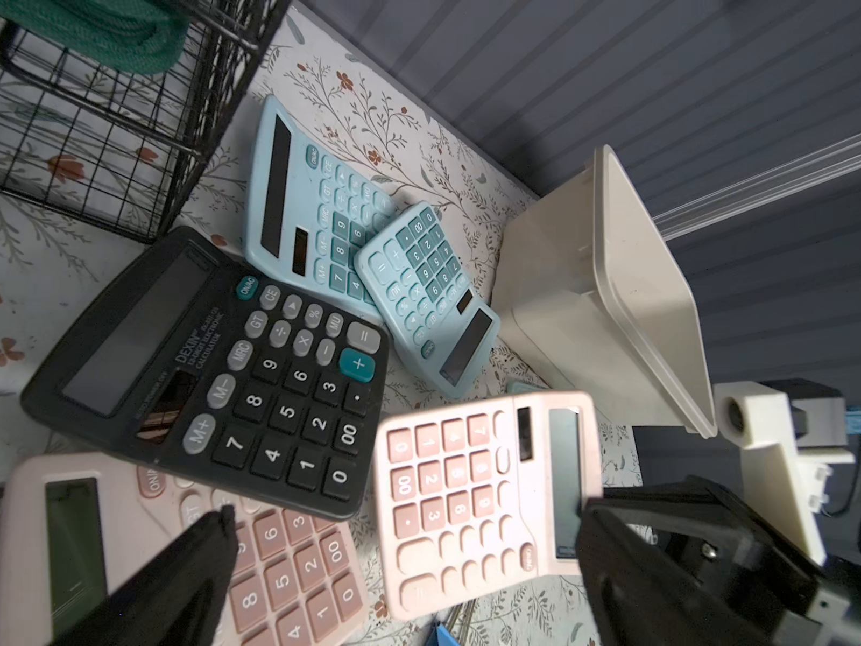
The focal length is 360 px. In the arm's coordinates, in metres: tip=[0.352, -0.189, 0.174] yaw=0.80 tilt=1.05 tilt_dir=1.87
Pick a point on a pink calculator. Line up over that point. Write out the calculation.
Pink calculator: pixel (486, 472)
Going straight down, the gripper lands at: (259, 509)
Offset right in the image ≈ 0.116 m
Offset up in the image ≈ 0.016 m
Image right, in the arm's axes = (cos(yaw), sin(yaw)) = (cos(0.80), sin(0.80)) = (0.697, 0.717)
Image up, in the arm's axes = (-sin(yaw), cos(yaw)) = (-0.717, 0.697)
Move = offset right × image right + offset up × image up = 0.116 × (0.697, 0.717) + 0.016 × (-0.717, 0.697) = (0.069, 0.094) m
New position = tip + move = (0.352, -0.189) + (0.069, 0.094) = (0.421, -0.095) m
Length of the move = √(0.069² + 0.094²) = 0.117 m
Lined up already (within 0.02 m)? 0.117 ≥ 0.02, so no
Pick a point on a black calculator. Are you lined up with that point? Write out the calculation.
Black calculator: pixel (214, 375)
Going straight down, the gripper lands at: (259, 509)
Offset right in the image ≈ -0.028 m
Offset up in the image ≈ 0.056 m
Image right, in the arm's axes = (cos(yaw), sin(yaw)) = (cos(0.80), sin(0.80)) = (0.697, 0.717)
Image up, in the arm's axes = (-sin(yaw), cos(yaw)) = (-0.717, 0.697)
Move = offset right × image right + offset up × image up = -0.028 × (0.697, 0.717) + 0.056 × (-0.717, 0.697) = (-0.060, 0.019) m
New position = tip + move = (0.352, -0.189) + (-0.060, 0.019) = (0.292, -0.170) m
Length of the move = √((-0.060)² + 0.019²) = 0.063 m
Lined up (within 0.02 m)? 0.063 ≥ 0.02, so no
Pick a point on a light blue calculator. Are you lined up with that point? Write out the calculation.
Light blue calculator: pixel (443, 326)
Going straight down, the gripper lands at: (259, 509)
Offset right in the image ≈ 0.155 m
Offset up in the image ≈ 0.134 m
Image right, in the arm's axes = (cos(yaw), sin(yaw)) = (cos(0.80), sin(0.80)) = (0.697, 0.717)
Image up, in the arm's axes = (-sin(yaw), cos(yaw)) = (-0.717, 0.697)
Move = offset right × image right + offset up × image up = 0.155 × (0.697, 0.717) + 0.134 × (-0.717, 0.697) = (0.012, 0.205) m
New position = tip + move = (0.352, -0.189) + (0.012, 0.205) = (0.364, 0.016) m
Length of the move = √(0.012² + 0.205²) = 0.205 m
Lined up (within 0.02 m)? 0.205 ≥ 0.02, so no
